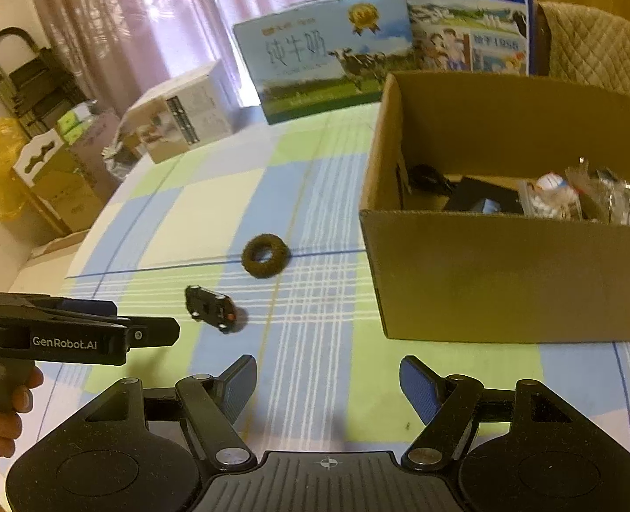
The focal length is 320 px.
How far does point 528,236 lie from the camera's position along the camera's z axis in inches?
4.99

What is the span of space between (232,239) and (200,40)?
52.52 inches

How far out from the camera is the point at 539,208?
198 mm

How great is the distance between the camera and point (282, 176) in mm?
426

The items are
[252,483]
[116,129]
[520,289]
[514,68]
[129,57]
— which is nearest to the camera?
[252,483]

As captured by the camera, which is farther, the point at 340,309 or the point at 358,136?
the point at 358,136

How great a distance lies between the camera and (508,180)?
1.036 feet

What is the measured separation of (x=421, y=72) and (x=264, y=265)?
0.790 ft

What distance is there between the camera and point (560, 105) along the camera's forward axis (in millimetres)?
232

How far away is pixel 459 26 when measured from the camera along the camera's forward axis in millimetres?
396

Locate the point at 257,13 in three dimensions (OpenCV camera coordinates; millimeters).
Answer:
(-254, -1043, 1099)

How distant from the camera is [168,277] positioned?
0.35m

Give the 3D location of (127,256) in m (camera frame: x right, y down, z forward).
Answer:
(-0.266, -0.004, 0.409)

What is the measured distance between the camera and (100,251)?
443 millimetres

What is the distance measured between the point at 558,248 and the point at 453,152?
22.6 cm

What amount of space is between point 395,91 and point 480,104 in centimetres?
8.9

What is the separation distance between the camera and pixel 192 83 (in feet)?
1.58

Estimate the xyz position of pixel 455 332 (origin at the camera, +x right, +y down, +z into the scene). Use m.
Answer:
(0.098, 0.052, 0.208)

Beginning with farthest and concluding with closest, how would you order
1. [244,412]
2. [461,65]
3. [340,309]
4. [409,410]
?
[461,65], [340,309], [244,412], [409,410]

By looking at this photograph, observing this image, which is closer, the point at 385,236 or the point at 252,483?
the point at 252,483

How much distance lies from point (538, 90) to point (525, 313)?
0.23m

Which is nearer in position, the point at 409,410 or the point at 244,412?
the point at 409,410

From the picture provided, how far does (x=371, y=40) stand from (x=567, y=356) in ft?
1.63
